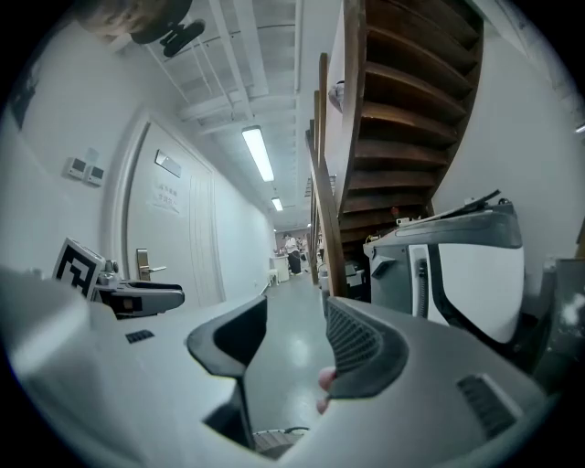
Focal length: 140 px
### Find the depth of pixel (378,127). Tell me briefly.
The distance from the camera to pixel (378,127) is 0.727 m.

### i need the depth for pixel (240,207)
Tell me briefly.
The depth of pixel (240,207) is 2.350 m.

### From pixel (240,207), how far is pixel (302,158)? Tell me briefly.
A string stretched from pixel (240,207) to pixel (302,158) would measure 1.369 m.

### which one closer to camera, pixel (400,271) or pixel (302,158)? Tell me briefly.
Comparing pixel (400,271) and pixel (302,158), the smaller distance from the camera belongs to pixel (400,271).

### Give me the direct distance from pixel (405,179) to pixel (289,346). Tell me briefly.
Straight-line distance, pixel (405,179) to pixel (289,346): 2.049 m.

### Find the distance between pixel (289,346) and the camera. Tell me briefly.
Pixel (289,346) lies at roughly 1.203 m from the camera.

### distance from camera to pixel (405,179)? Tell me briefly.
In this image, the depth of pixel (405,179) is roughly 1.073 m.

